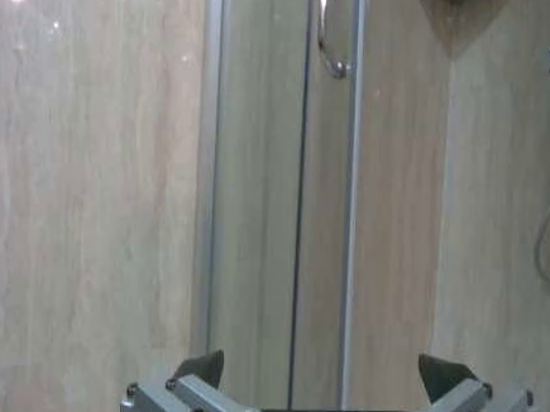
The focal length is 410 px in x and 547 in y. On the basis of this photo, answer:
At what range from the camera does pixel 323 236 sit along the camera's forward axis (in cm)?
109.9

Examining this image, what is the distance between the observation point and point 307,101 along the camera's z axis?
0.625 metres

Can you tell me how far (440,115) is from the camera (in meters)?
1.366

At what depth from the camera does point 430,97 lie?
134.1 centimetres

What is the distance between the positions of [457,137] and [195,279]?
930 millimetres

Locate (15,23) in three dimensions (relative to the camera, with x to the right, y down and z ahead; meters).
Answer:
(-0.479, -0.253, 0.806)

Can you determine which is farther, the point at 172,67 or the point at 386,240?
the point at 386,240

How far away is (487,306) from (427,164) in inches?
15.15

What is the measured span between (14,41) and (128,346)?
499 mm

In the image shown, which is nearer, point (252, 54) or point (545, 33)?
point (252, 54)

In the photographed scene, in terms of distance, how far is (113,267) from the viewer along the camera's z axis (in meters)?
0.893

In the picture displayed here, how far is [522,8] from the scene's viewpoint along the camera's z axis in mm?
1189

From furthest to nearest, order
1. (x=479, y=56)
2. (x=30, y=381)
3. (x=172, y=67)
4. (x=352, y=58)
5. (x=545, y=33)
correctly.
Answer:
(x=479, y=56) > (x=545, y=33) > (x=172, y=67) > (x=30, y=381) > (x=352, y=58)

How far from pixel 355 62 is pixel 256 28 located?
49.5 cm

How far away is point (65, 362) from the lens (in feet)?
2.807

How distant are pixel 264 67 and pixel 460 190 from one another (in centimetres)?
72.4

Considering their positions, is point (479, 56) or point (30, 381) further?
point (479, 56)

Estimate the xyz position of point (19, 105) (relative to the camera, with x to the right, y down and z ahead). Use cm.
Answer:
(-47.8, -14.1, 81.0)

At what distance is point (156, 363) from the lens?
93.7cm

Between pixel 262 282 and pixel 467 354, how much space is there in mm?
703

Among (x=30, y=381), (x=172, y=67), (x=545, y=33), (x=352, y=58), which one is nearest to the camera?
(x=352, y=58)

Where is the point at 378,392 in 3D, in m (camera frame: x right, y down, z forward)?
(0.329, 0.443, 1.268)

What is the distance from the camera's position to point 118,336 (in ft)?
2.953
